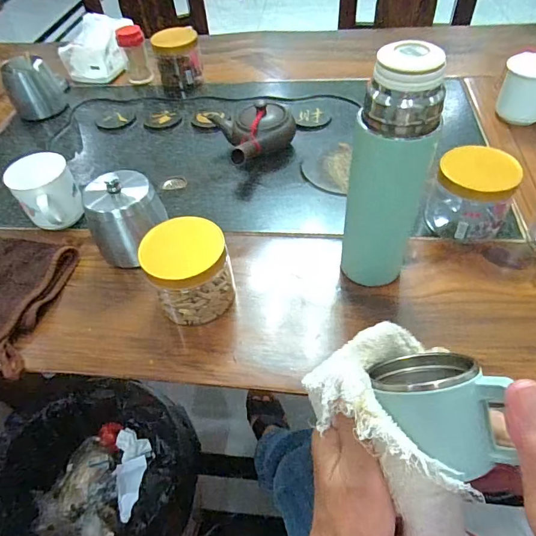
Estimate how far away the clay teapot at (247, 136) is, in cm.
60.9
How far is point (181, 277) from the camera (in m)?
0.391
